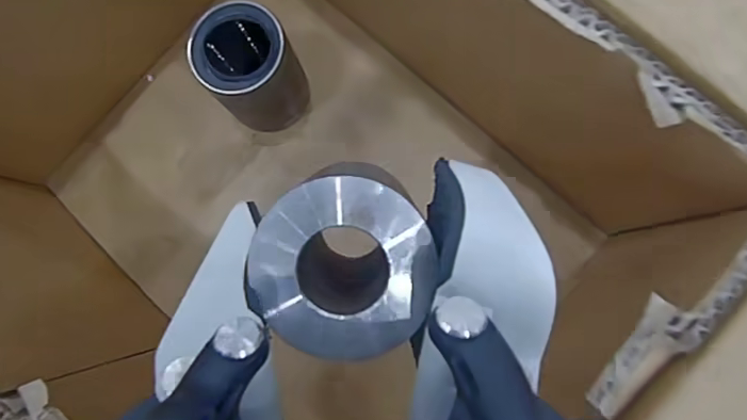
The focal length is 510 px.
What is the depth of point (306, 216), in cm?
10.1
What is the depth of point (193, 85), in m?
0.332
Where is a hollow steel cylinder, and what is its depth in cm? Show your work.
Position in the image: (292, 304)
Endpoints: (278, 199), (409, 338)
Span in pixels = sqrt((409 - 278)^2 + (338 - 199)^2) = 191 px
Actual span ≈ 3.7 cm
Depth = focal length * actual span / span in pixels = 510 * 3.7 / 191 = 9.9 cm
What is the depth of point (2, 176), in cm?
30.0
